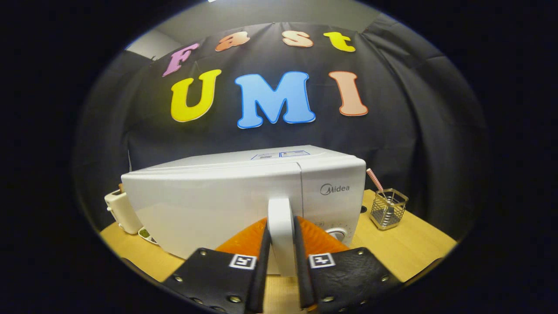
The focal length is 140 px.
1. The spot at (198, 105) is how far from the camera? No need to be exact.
22 inches
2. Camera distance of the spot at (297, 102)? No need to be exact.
22 inches
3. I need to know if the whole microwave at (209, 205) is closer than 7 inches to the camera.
yes
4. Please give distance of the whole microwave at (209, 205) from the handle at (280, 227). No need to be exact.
3 inches
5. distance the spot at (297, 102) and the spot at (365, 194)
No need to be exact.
21 inches
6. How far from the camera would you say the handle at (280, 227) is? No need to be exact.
4 inches
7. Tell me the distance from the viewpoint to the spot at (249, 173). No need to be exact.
5 inches
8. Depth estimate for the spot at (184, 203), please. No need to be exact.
5 inches
